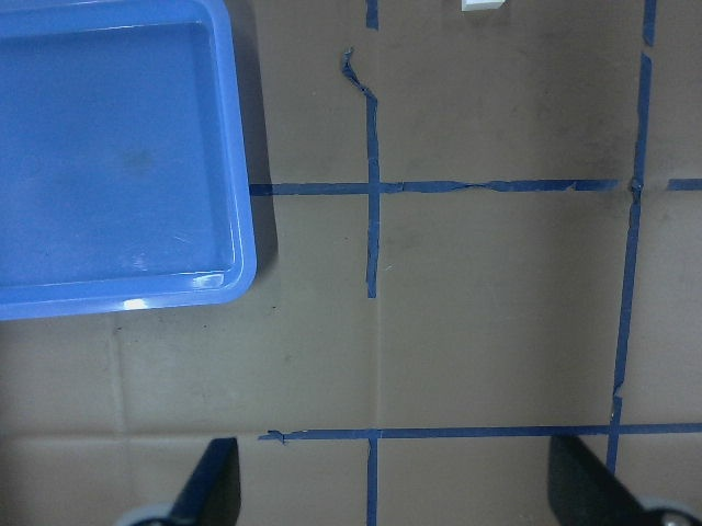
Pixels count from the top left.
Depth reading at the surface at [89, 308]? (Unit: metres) The depth is 0.445 meters.
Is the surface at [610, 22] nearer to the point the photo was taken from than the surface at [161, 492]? Yes.
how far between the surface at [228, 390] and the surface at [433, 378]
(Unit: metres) Looks like 0.199 meters.
